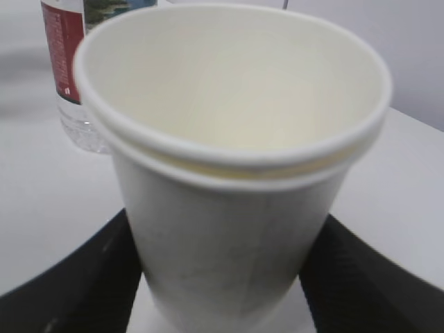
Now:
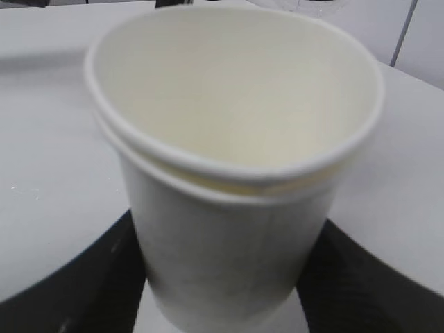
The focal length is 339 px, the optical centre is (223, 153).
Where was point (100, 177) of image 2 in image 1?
out of view
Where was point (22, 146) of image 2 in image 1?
out of view
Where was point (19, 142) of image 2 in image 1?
out of view
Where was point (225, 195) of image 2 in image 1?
moved
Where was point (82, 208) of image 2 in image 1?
out of view
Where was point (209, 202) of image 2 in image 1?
moved
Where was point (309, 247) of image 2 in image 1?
on the gripper
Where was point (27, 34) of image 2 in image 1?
out of view
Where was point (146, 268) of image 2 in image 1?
on the gripper
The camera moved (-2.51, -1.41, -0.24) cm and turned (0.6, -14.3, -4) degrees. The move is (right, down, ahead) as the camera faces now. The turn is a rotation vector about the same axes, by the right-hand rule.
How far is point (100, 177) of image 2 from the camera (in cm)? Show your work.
In image 1: out of view, so can't triangulate
Depth by eye ≈ 24.2 cm
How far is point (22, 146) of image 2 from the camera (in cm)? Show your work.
In image 1: out of view, so can't triangulate
Depth by eye ≈ 27.1 cm
